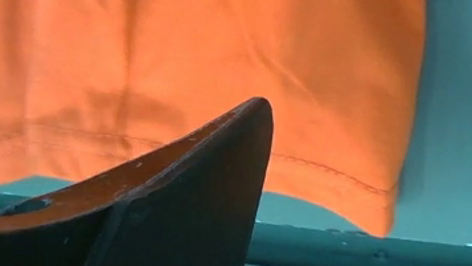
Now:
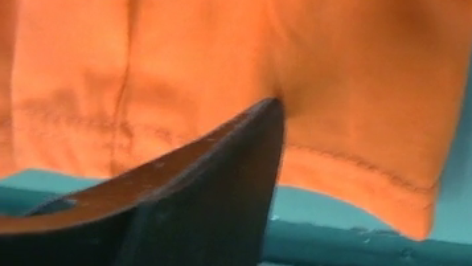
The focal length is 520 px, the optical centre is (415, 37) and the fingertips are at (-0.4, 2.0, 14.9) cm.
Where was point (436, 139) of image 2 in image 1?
[392, 146]
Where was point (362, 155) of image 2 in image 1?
[329, 162]
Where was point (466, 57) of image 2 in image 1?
[414, 73]
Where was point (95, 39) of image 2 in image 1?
[97, 62]
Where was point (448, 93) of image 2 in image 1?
[400, 105]
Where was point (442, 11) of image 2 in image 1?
[392, 37]
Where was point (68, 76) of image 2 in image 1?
[74, 95]
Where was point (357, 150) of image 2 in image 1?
[325, 158]
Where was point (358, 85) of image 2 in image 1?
[322, 101]
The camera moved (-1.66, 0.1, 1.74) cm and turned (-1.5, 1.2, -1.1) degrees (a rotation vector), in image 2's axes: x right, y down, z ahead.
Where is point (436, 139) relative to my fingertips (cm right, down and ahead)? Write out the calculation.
Match in image 1: (392, 146)
Lens distortion: small
Corrected for the turn = (392, 146) rotated by (1.5, -1.2, 1.1) degrees = (379, 131)
Parallax in x = 379 - 436 = -57 px
Pixels from centre = 379 - 415 = -36 px
Depth = (focal length * move right - pixels from centre * move ahead) / parallax = (520 * (-1.66) - (-36) * 1.74) / (-57) = (-863.2 - (-62.64)) / (-57) = -800.56 / (-57) = 14.0 cm
Right of the camera = (x - centre x) * depth / focal length = (436 - 415) * 14.0 / 520 = 0.6 cm
Down from the camera = (y - centre y) * depth / focal length = (139 - 37) * 14.0 / 520 = 2.7 cm
Offset = (right, down, depth) - fingertips = (0.6, 2.7, 14.0) - (-0.4, 2.0, 14.9) = (1.0, 0.7, -0.9) cm
Between the fingers? yes
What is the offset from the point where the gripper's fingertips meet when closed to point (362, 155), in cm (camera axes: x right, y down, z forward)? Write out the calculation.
Match in image 1: (329, 162)
Lens distortion: small
Corrected for the turn = (329, 162) rotated by (1.5, -1.2, 1.1) degrees = (316, 146)
Parallax in x = 316 - 362 = -46 px
Pixels from centre = 316 - 415 = -99 px
Depth = (focal length * move right - pixels from centre * move ahead) / parallax = (520 * (-1.66) - (-99) * 1.74) / (-46) = (-863.2 - (-172.26)) / (-46) = -690.94 / (-46) = 15.0 cm
Right of the camera = (x - centre x) * depth / focal length = (362 - 415) * 15.0 / 520 = -1.5 cm
Down from the camera = (y - centre y) * depth / focal length = (155 - 37) * 15.0 / 520 = 3.4 cm
Offset = (right, down, depth) - fingertips = (-1.5, 3.4, 15.0) - (-0.4, 2.0, 14.9) = (-1.1, 1.4, 0.1) cm
Between the fingers? yes
